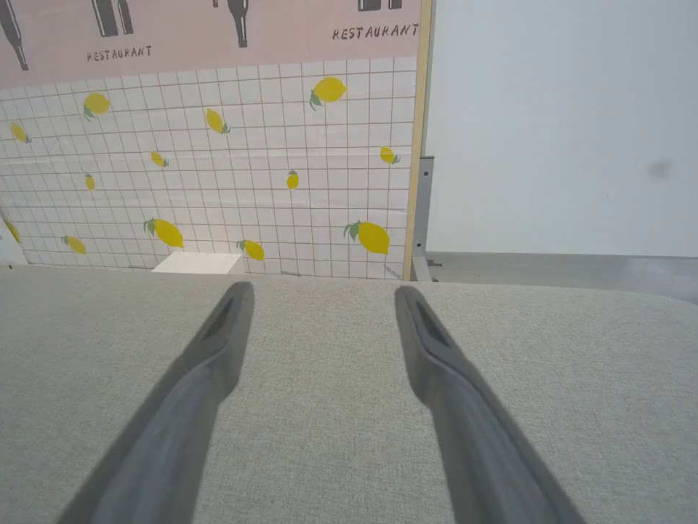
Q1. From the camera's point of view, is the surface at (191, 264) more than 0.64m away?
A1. Yes

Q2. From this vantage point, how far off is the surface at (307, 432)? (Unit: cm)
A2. 25.5cm

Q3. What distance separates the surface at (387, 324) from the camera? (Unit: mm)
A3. 368mm

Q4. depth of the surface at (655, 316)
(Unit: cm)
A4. 39.8cm

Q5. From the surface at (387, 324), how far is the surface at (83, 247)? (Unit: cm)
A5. 112.7cm

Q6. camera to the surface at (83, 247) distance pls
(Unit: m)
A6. 1.059m

